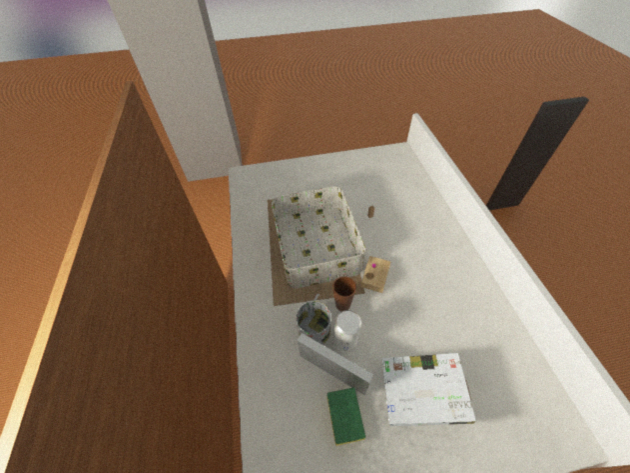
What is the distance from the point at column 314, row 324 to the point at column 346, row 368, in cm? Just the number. 21.1
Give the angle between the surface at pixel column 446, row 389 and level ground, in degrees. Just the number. 12
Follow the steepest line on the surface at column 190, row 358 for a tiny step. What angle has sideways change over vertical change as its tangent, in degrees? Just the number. 0
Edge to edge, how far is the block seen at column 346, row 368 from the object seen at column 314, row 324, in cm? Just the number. 1.3
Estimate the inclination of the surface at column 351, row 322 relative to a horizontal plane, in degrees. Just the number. 0
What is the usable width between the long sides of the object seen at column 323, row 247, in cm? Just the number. 24.7
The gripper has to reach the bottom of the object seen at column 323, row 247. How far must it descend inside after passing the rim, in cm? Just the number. 10.9
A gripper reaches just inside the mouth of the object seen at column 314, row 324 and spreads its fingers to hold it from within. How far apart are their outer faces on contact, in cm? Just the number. 9.2
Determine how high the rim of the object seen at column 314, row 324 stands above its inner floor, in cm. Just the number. 8.9
